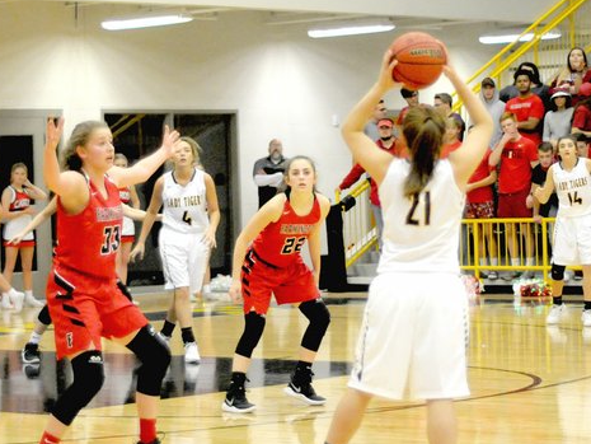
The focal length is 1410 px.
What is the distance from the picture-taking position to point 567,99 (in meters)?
19.4

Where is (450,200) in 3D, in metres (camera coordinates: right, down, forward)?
(0.69, -0.10, 6.33)

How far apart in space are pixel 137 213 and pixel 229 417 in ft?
15.4

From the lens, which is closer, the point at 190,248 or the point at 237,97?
the point at 190,248

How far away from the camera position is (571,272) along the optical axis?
64.1ft

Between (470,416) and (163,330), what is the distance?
474 centimetres

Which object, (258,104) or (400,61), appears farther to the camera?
(258,104)

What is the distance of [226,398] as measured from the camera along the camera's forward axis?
9.63m

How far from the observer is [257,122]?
2259cm

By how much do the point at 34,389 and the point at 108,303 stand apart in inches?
152

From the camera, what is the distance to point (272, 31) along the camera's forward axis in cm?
2277

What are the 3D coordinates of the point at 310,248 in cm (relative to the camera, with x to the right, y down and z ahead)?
(11, 19, 1008)

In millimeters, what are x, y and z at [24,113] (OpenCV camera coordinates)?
(-3817, -1524, 19817)

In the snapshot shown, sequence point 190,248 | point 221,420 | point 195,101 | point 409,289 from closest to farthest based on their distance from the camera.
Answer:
point 409,289, point 221,420, point 190,248, point 195,101

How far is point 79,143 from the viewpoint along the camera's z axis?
7.35 m

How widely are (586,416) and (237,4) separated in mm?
11444

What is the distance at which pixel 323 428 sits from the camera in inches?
351

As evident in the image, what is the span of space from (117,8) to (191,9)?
133 centimetres

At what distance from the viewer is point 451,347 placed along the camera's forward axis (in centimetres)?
628

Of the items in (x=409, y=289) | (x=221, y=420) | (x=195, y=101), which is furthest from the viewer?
(x=195, y=101)

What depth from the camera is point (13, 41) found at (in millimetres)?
19712

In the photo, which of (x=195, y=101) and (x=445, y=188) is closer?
(x=445, y=188)

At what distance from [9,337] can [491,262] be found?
23.8ft
